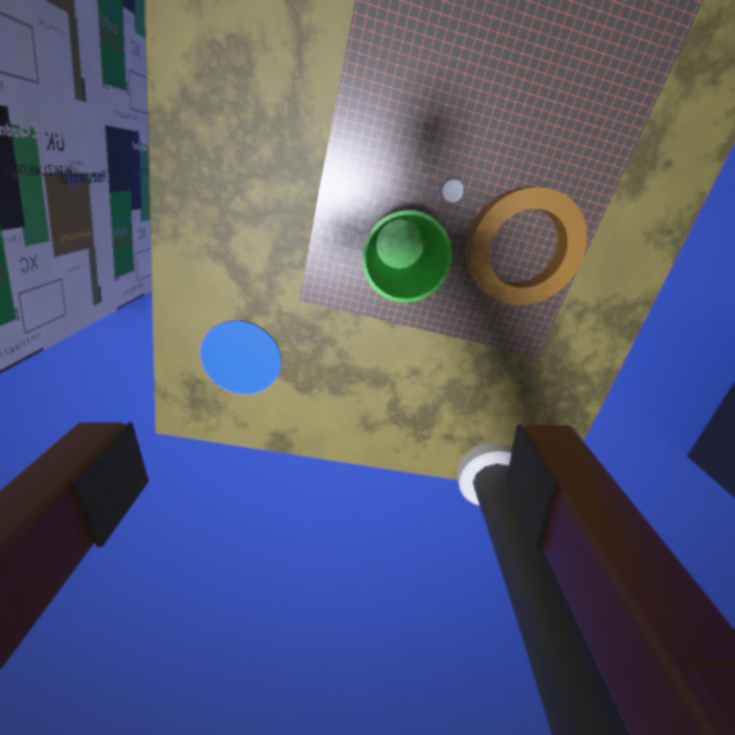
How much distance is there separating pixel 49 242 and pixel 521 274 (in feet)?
2.278

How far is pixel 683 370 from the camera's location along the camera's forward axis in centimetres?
143.5

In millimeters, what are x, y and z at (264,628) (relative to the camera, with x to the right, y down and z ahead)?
(-505, 1276, 2018)

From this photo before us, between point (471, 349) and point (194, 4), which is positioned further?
point (471, 349)

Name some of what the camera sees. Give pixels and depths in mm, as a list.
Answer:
- cup (407,256): 425 mm
- coaster (240,356): 474 mm
- cap (450,190): 382 mm

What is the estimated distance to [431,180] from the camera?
399 millimetres

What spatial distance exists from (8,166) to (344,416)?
55.2 cm

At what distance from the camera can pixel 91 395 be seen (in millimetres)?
1466

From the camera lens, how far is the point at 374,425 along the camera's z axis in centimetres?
51.9

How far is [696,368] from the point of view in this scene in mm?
1431

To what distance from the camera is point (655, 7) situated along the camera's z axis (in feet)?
1.128

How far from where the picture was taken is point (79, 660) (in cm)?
212.3

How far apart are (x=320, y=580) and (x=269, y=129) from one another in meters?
1.917

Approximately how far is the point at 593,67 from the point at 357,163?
221mm

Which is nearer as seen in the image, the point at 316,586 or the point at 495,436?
the point at 495,436

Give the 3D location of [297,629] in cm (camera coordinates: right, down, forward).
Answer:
(-34.5, 128.6, 202.4)

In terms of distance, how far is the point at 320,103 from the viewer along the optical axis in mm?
373
